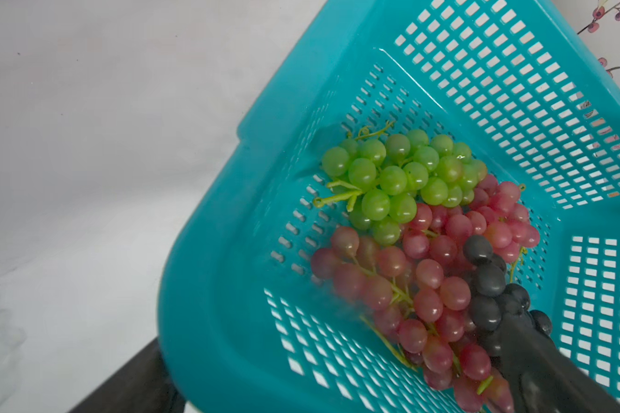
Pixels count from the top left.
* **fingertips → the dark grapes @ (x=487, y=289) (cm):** 13.2
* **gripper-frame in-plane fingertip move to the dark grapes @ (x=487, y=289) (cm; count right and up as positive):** 8.5, -6.6
